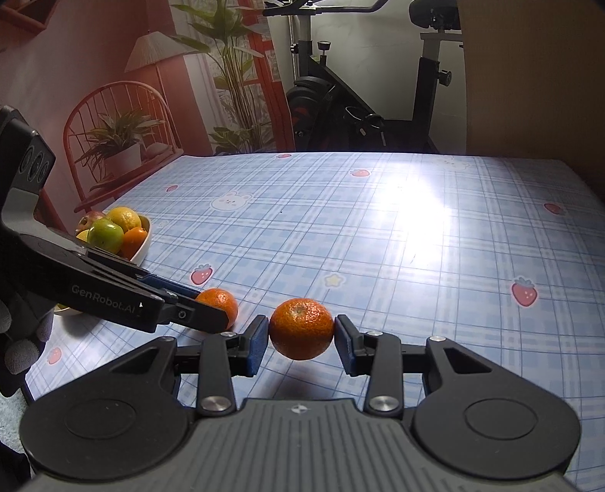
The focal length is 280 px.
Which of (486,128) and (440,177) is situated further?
(486,128)

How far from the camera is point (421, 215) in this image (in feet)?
0.925

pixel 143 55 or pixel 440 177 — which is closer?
pixel 440 177

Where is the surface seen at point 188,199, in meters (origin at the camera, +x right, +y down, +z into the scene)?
(-0.186, -0.076, 0.439)

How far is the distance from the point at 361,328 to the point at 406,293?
0.153 feet

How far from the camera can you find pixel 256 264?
0.274 meters

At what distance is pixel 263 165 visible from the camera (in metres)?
0.485

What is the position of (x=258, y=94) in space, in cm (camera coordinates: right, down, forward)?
(-17.7, -61.6, 104.9)

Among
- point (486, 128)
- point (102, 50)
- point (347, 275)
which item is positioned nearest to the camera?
point (347, 275)

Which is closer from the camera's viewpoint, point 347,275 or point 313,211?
point 347,275

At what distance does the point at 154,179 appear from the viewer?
0.589m

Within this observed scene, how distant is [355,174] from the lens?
38.7cm

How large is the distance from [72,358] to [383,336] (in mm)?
300

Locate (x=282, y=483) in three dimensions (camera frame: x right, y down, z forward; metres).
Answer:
(-0.003, 0.038, 0.035)

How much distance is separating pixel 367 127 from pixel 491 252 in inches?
27.41

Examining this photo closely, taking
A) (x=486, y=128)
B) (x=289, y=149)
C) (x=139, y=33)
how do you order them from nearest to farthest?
1. (x=486, y=128)
2. (x=139, y=33)
3. (x=289, y=149)

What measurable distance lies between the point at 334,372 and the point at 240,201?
28.3 centimetres

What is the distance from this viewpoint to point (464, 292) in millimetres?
194

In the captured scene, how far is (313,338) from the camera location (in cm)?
13.1

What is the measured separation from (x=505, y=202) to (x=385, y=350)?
292 mm

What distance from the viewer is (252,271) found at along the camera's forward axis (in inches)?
10.51

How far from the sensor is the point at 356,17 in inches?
39.23

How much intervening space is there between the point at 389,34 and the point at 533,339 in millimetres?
1291
